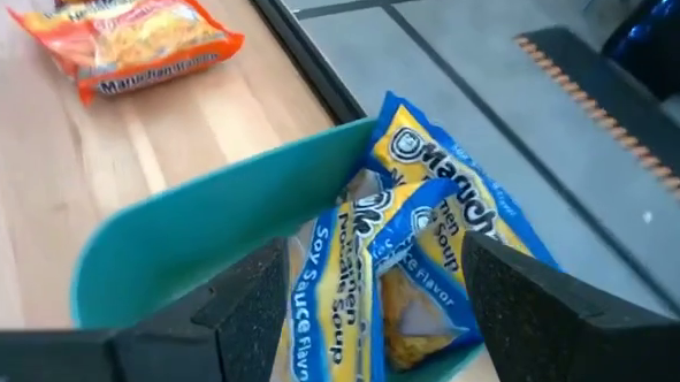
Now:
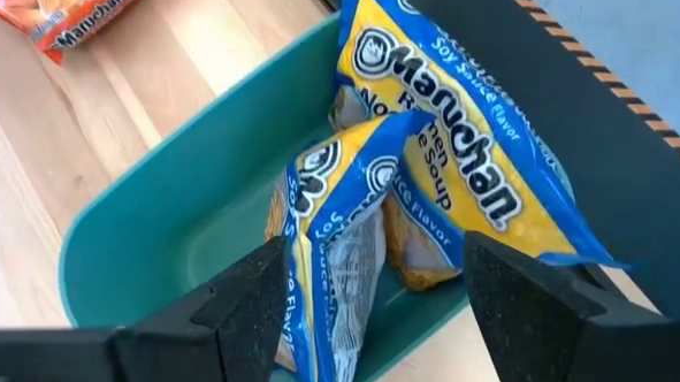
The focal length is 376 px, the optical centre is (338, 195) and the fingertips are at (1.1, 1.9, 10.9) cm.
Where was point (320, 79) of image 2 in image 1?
[336, 169]
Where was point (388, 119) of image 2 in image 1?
[428, 182]
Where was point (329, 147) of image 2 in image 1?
[383, 194]
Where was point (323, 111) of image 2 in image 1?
[330, 195]
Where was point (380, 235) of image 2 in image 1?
[380, 301]
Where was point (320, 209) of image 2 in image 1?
[378, 233]
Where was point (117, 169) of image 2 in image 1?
[110, 205]
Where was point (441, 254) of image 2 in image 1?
[442, 316]
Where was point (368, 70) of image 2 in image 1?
[402, 156]
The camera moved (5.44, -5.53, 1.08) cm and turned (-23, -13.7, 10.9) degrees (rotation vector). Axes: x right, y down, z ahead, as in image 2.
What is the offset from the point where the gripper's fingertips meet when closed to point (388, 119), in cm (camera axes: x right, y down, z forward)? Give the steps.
Match in image 1: (428, 182)
Lens distortion: small
Without the rotation = (428, 182) rotated by (23, 13.7, -10.9) degrees = (528, -22)
Disparity in y = -22 - 119 = -141 px
Pixels from centre = -22 - 195 = -217 px
Depth = (focal length * move down - pixels from centre * move ahead) / disparity = (376 * (-5.53) - (-217) * 1.08) / (-141) = (-2079.28 - (-234.36)) / (-141) = -1844.92 / (-141) = 13.1 cm
Right of the camera = (x - centre x) * depth / focal length = (388 - 338) * 13.1 / 376 = 1.7 cm
Down from the camera = (y - centre y) * depth / focal length = (119 - 195) * 13.1 / 376 = -2.6 cm
Offset = (right, down, depth) - fingertips = (1.7, -2.6, 13.1) - (1.1, 1.9, 10.9) = (0.6, -4.5, 2.2) cm
Between the fingers? no
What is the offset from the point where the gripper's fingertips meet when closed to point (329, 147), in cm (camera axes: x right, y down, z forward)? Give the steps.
Match in image 1: (383, 194)
Lens distortion: small
Without the rotation = (383, 194) rotated by (23, 13.7, -10.9) degrees = (471, 9)
Disparity in x = 471 - 329 = 142 px
Pixels from centre = 471 - 338 = 133 px
Depth = (focal length * move right - pixels from centre * move ahead) / disparity = (376 * 5.44 - 133 * 1.08) / 142 = (2045.44 - 143.64) / 142 = 1901.8 / 142 = 13.4 cm
Right of the camera = (x - centre x) * depth / focal length = (329 - 338) * 13.4 / 376 = -0.3 cm
Down from the camera = (y - centre y) * depth / focal length = (147 - 195) * 13.4 / 376 = -1.7 cm
Offset = (right, down, depth) - fingertips = (-0.3, -1.7, 13.4) - (1.1, 1.9, 10.9) = (-1.4, -3.6, 2.5) cm
Between the fingers? no
